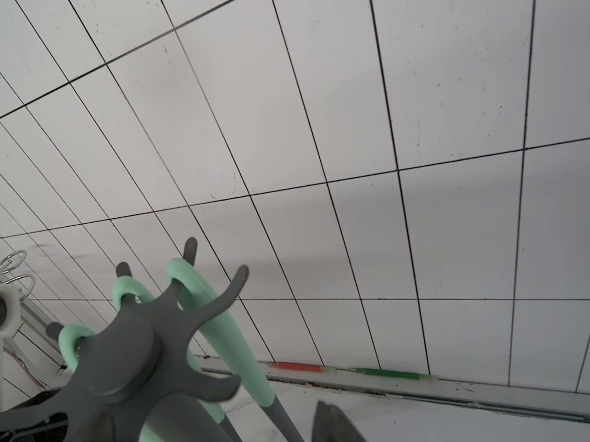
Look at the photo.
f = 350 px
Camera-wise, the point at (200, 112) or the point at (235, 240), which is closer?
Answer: The point at (200, 112)
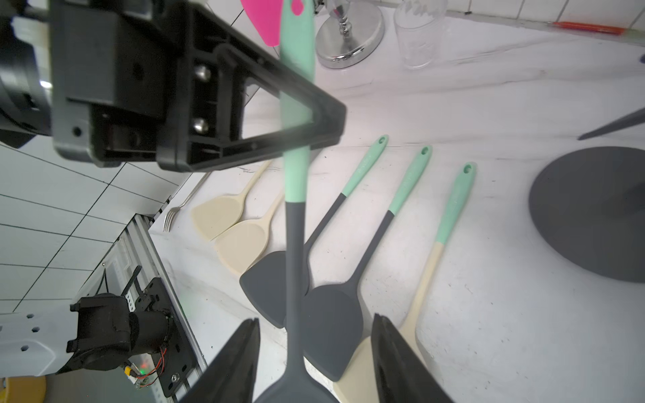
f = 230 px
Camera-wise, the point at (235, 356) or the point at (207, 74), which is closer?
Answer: The point at (235, 356)
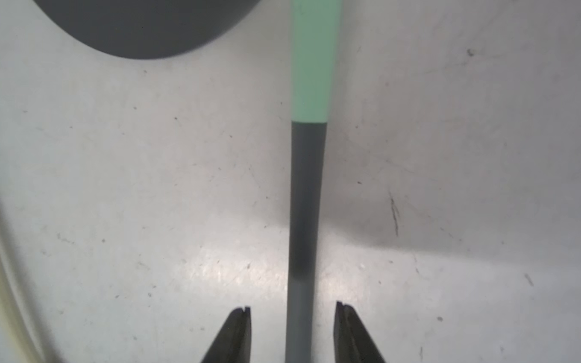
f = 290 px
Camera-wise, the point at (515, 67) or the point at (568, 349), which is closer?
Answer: The point at (515, 67)
